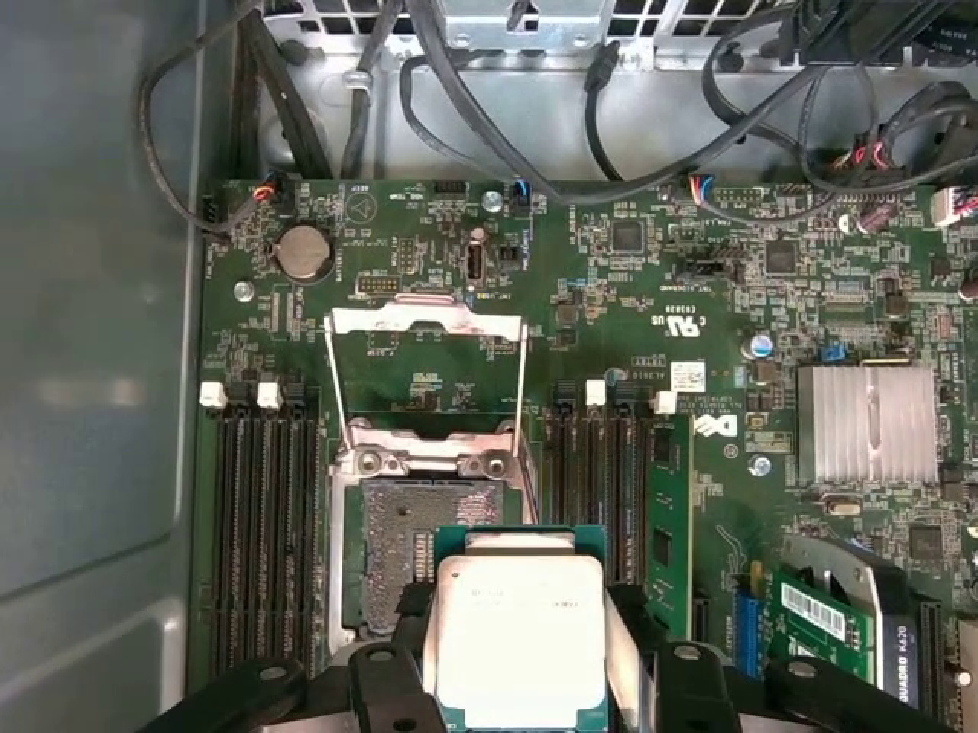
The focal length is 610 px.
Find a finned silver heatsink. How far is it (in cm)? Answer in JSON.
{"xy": [867, 419], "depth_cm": 21.2}
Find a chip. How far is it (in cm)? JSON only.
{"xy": [627, 232], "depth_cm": 23.0}
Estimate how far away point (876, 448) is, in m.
0.21
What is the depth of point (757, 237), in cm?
23.0
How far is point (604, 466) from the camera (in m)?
0.22
